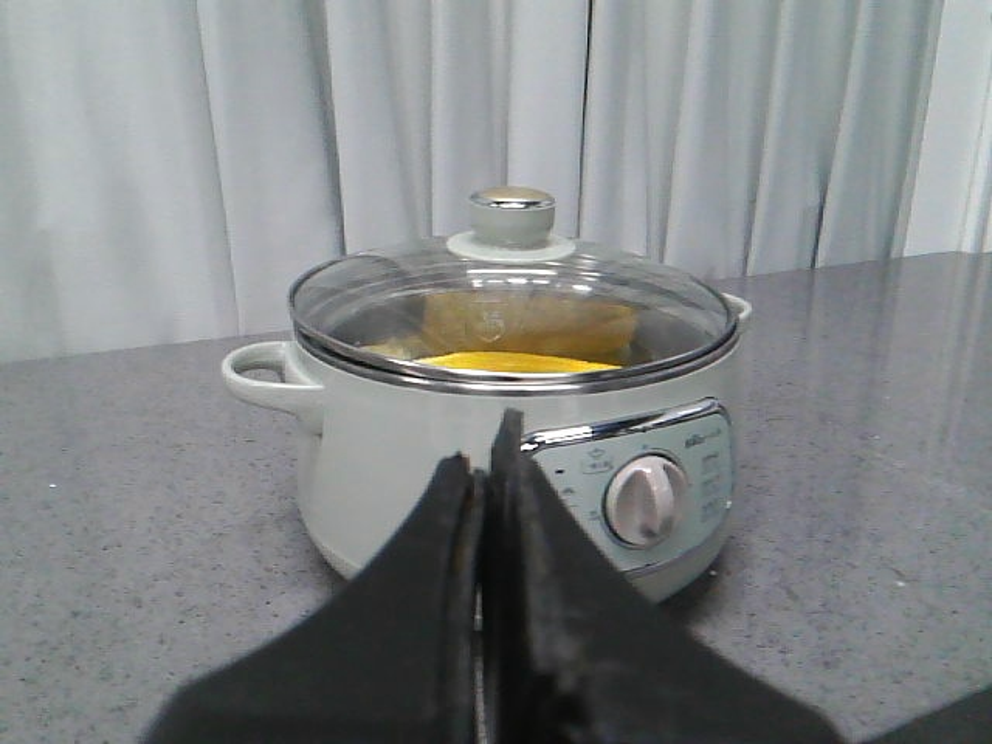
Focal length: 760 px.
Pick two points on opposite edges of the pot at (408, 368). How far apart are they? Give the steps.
Physical span ~ 24.7 cm
Edges: (222, 366), (735, 404)
Apparent span = sqrt((735 - 222)**2 + (404 - 366)**2) = 514 px
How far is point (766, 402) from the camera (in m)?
0.634
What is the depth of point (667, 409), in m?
0.327
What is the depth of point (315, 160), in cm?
77.6
